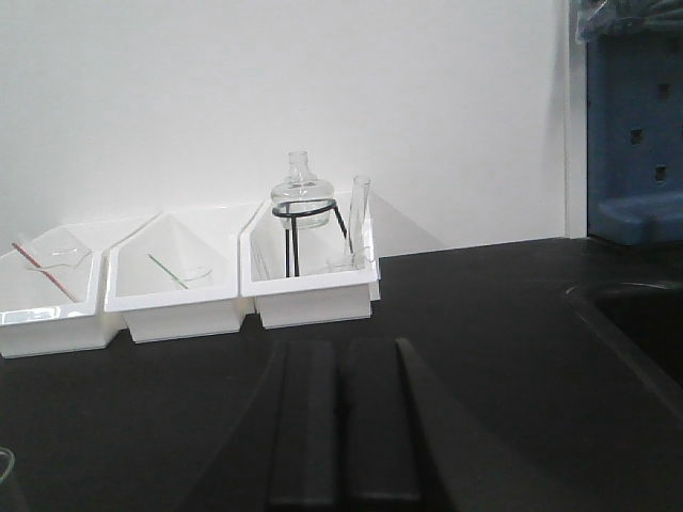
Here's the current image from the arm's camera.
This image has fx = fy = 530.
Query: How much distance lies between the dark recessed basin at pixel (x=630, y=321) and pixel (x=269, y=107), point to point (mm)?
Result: ~543 millimetres.
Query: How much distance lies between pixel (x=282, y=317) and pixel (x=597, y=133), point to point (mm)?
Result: ~513 millimetres.
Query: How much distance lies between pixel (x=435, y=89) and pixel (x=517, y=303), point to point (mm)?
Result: ~336 millimetres.
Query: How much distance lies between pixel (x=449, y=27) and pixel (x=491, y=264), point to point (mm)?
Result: ~339 millimetres.
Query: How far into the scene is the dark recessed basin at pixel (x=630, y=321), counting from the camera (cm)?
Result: ~55 centimetres.
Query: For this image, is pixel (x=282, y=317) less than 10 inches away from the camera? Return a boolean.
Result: False
